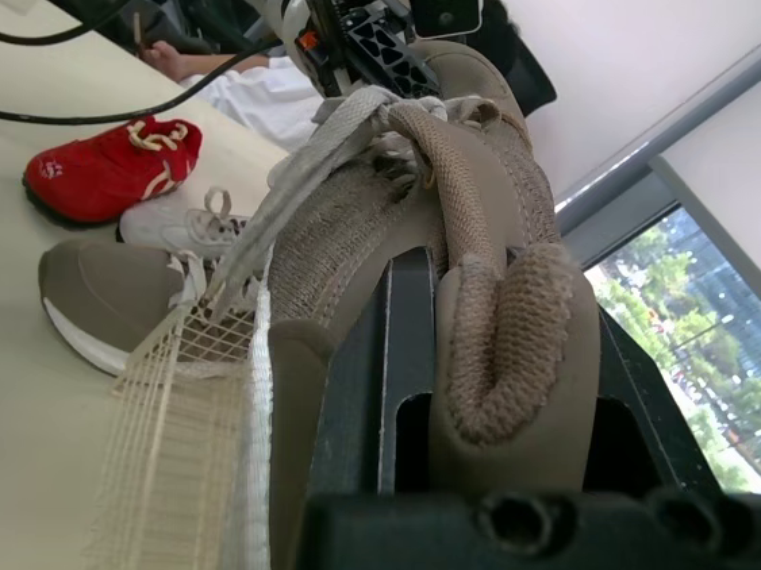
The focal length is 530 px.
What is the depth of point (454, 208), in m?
0.09
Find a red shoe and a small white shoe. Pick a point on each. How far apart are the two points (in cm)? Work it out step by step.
Red shoe: at (88, 180), depth ≈ 41.7 cm
Small white shoe: at (175, 227), depth ≈ 45.7 cm
Difference in the image plane ≈ 6.2 cm
Depth difference = 45.7 - 41.7 = 4.0 cm
Total distance = √(difference in the image plane² + depth difference²) = √(6.2² + 4.0²) = 7.4 cm
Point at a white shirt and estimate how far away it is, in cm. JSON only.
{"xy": [273, 99], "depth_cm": 102.4}
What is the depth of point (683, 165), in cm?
111.3
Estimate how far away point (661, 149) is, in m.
1.16
